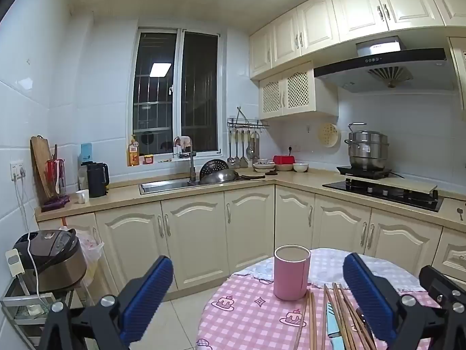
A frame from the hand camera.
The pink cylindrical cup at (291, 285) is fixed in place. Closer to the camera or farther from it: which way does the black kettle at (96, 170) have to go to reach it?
Closer
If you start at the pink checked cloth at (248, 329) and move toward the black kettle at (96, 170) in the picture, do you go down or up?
Up
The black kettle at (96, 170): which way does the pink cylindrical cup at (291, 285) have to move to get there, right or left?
Left
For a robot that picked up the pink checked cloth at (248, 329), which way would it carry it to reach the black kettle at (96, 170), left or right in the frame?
Left
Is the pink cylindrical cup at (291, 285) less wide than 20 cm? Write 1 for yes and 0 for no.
1
